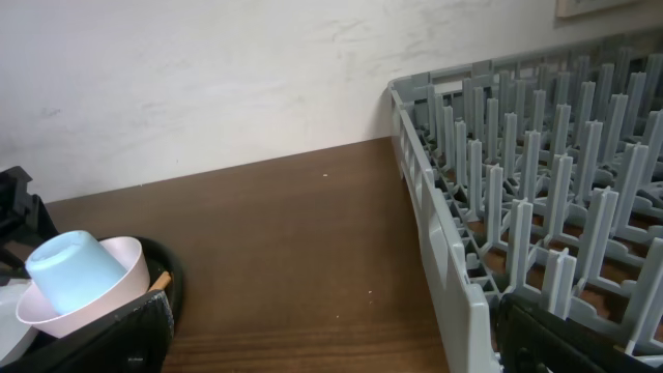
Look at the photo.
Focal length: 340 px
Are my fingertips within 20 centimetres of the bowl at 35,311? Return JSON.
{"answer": false}
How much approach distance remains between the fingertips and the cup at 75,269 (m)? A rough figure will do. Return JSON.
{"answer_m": 0.19}
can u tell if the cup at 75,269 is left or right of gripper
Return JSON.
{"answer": "left"}
